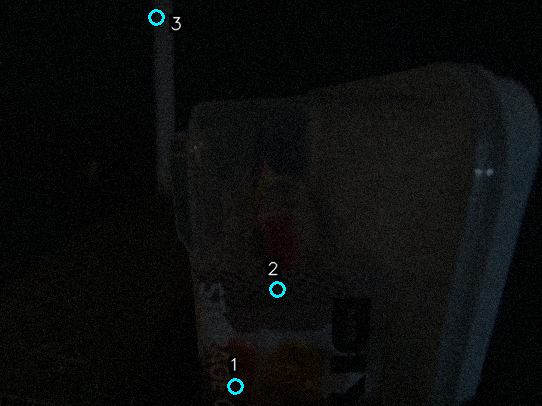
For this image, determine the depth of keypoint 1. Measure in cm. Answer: roughly 6.6 cm
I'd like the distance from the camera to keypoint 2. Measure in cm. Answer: roughly 6.3 cm
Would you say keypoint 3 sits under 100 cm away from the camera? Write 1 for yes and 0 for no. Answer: 1
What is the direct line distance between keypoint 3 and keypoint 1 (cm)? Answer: roughly 69.3 cm
